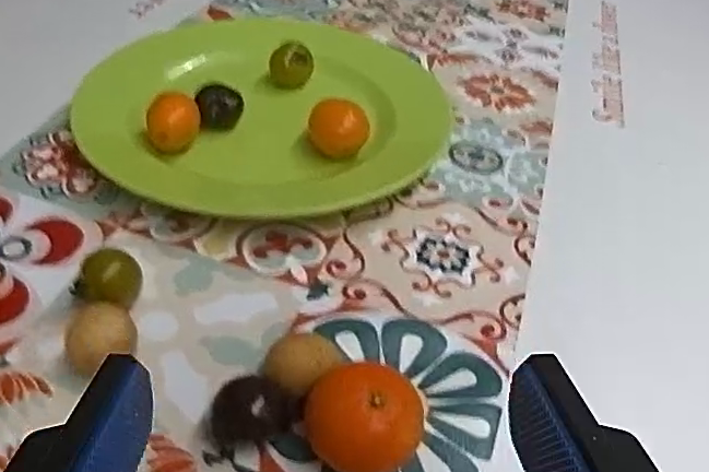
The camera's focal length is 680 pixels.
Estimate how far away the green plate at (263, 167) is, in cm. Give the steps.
Actual size: about 21.4 cm
Edges: (70, 118), (451, 118)
Apparent size = 451 - 70 = 381 px
Depth = focal length * actual size / apparent size = 680 * 21.4 / 381 = 38.2 cm
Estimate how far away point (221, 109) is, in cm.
36.7
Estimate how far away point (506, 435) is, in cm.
23.5
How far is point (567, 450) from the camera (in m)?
0.09
